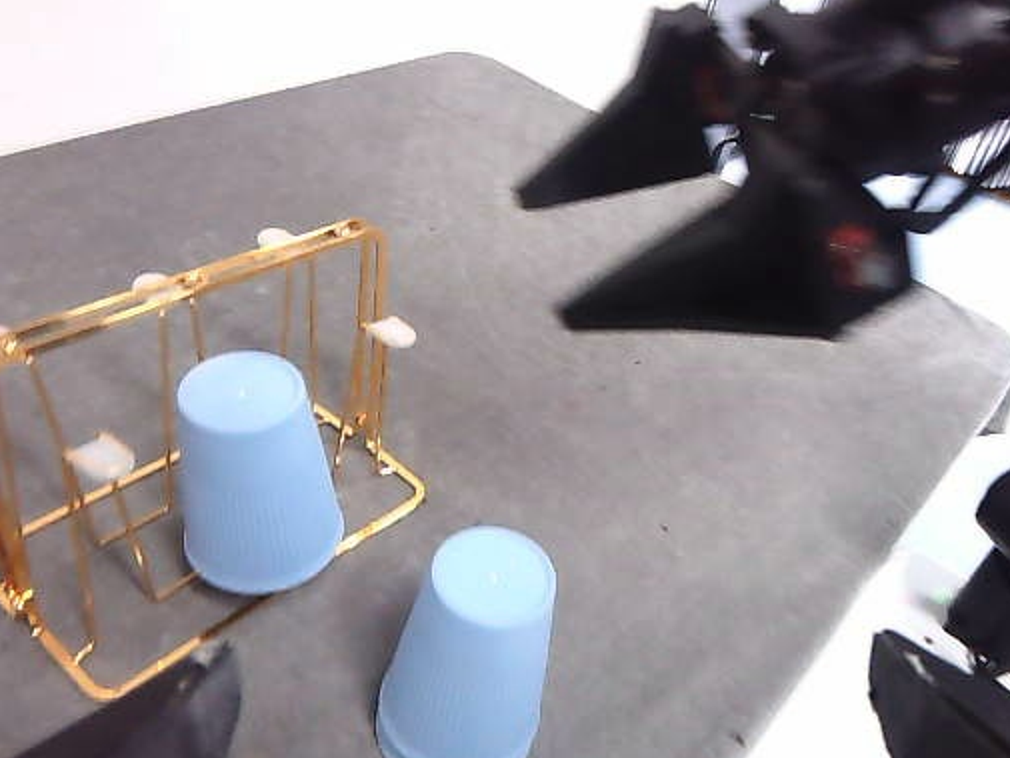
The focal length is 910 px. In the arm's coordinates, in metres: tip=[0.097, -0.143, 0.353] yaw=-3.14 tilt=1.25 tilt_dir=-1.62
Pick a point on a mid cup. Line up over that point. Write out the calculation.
Mid cup: at (255, 473)
Going straight down, the gripper lands: below the picture
Gap right in the picture ≈ -0.113 m
Gap up in the picture ≈ 0.247 m
Picture right, in the arm's axes = (cos(yaw), sin(yaw)) = (cos(-3.14), sin(-3.14)) = (-1.000, -0.002)
Picture up, in the arm's axes = (-sin(yaw), cos(yaw)) = (0.002, -1.000)
Move = gap right × picture right + gap up × picture up = -0.113 × (-1.000, -0.002) + 0.247 × (0.002, -1.000) = (0.113, -0.247) m
Target = tip + move = (0.097, -0.143) + (0.113, -0.247) = (0.210, -0.390) m
Distance to move = √(0.113² + (-0.247)²) = 0.272 m
Lined up before the move (within 0.02 m)? 0.272 ≥ 0.02, so no
